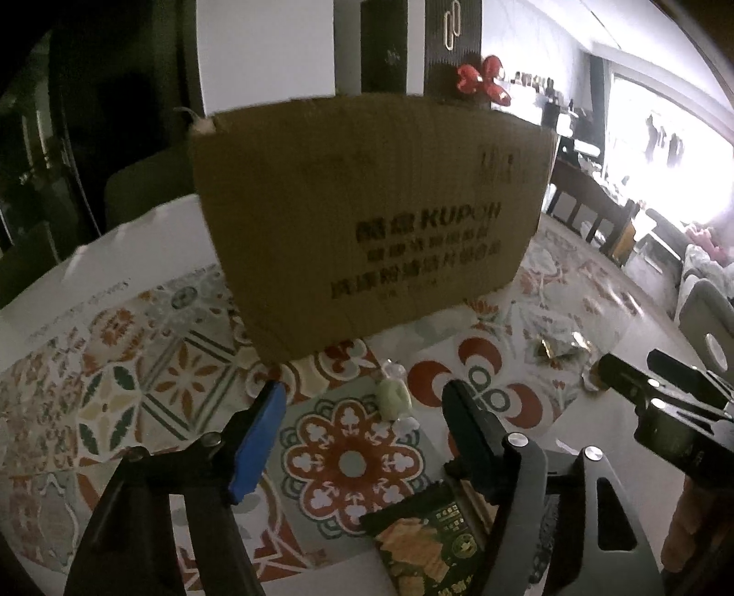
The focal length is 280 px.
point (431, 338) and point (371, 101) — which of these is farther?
point (431, 338)

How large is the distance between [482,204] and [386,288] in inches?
3.20

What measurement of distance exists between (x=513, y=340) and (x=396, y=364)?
0.325ft

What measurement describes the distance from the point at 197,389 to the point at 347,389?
4.27 inches

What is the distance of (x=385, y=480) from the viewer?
0.13 meters

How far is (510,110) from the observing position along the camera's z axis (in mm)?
2154

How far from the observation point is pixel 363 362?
190 mm

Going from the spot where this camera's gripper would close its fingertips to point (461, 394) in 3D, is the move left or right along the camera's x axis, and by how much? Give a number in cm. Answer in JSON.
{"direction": "right", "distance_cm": 3.6}

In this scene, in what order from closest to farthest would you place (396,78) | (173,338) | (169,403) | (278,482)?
(278,482)
(169,403)
(173,338)
(396,78)

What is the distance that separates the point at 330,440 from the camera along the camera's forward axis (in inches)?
5.94

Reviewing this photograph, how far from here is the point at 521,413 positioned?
0.16 meters

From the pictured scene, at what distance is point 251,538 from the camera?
0.11 meters

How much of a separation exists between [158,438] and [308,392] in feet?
0.38

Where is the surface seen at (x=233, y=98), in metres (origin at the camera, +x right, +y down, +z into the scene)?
(-0.548, -0.899, 0.842)

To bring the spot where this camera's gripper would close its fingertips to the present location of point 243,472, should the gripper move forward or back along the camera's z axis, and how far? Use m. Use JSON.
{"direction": "back", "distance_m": 0.064}

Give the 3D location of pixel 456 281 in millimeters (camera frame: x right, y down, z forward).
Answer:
(68, -22, 200)

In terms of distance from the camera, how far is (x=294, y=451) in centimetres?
14.5

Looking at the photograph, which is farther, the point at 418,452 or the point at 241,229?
the point at 418,452

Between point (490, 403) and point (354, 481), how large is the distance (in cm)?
9.9

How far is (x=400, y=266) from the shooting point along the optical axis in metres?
0.16

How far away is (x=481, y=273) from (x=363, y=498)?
7.07 inches

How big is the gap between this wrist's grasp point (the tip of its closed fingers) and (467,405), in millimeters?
55

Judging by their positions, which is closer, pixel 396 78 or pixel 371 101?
pixel 371 101

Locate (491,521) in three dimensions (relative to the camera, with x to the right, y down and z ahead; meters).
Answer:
(0.066, 0.108, 0.104)

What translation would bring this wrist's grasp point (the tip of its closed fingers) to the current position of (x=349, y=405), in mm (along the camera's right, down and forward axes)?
(-8, 23, 37)

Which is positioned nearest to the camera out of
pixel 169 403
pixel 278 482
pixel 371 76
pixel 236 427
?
pixel 236 427

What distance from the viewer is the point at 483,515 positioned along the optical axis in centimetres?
10.8
